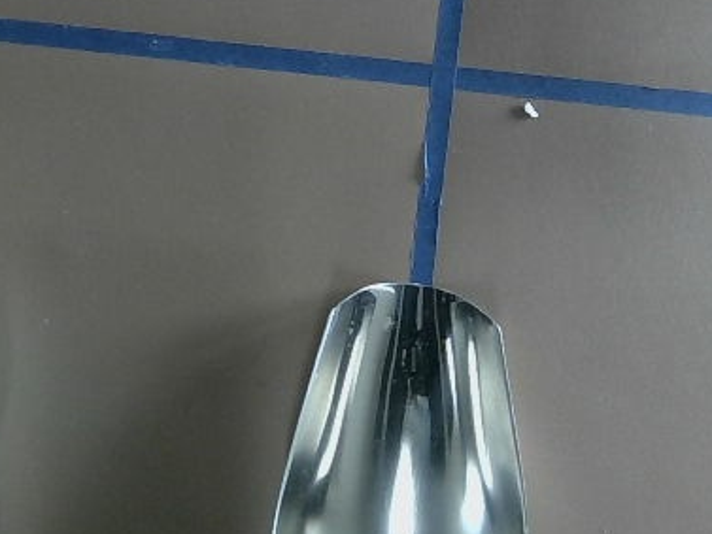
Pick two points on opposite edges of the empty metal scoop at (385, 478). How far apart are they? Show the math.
True size ≈ 9.9 cm
Edge pixels: (290, 457), (524, 510)
Size in the image = √((524 - 290)² + (510 - 457)²) = 240 px
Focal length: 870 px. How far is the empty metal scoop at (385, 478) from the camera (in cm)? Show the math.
Distance from the camera = focal length × true size / size in the image = 870 × 9.9 / 240 = 35.9 cm
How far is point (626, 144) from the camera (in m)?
0.377
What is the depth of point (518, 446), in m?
0.376
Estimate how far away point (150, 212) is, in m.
0.374
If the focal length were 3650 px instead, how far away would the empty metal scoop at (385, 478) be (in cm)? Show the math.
Distance from the camera = focal length × true size / size in the image = 3650 × 9.9 / 240 = 150.6 cm
